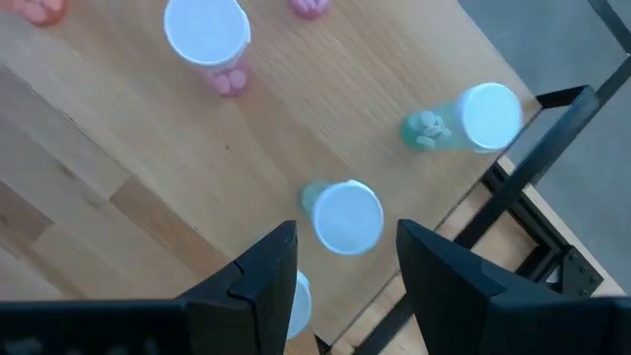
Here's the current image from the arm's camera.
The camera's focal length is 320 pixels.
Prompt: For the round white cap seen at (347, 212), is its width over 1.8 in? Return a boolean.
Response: False

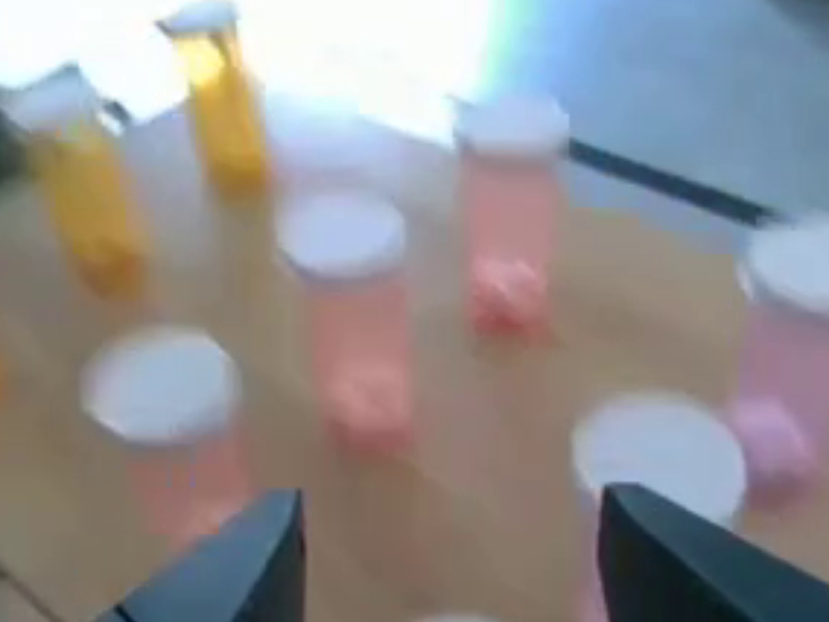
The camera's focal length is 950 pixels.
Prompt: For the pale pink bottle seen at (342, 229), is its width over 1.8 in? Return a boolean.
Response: False

